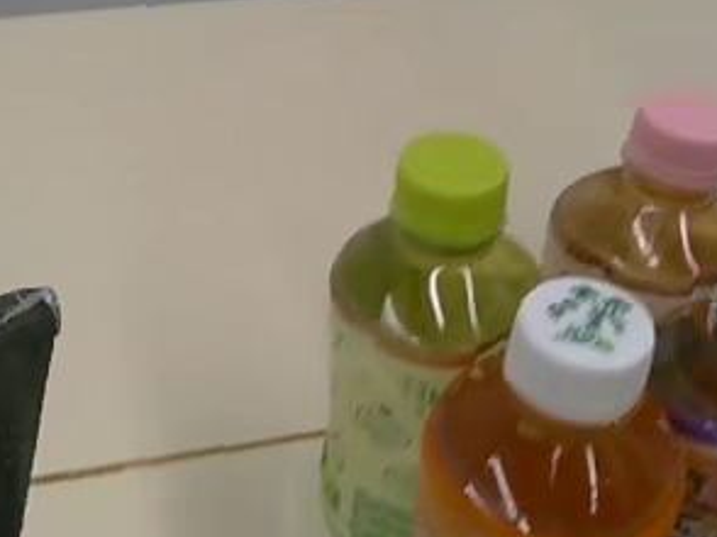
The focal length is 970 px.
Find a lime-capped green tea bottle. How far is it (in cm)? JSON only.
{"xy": [430, 284], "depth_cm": 25.8}
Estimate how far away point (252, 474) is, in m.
0.356
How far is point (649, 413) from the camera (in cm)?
22.7
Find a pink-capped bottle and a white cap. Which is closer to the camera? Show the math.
Pink-capped bottle: pixel (647, 223), depth ~ 27.6 cm
White cap: pixel (581, 345), depth ~ 19.8 cm
Depths: 19.8 < 27.6
Closer: white cap
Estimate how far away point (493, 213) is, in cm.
25.1
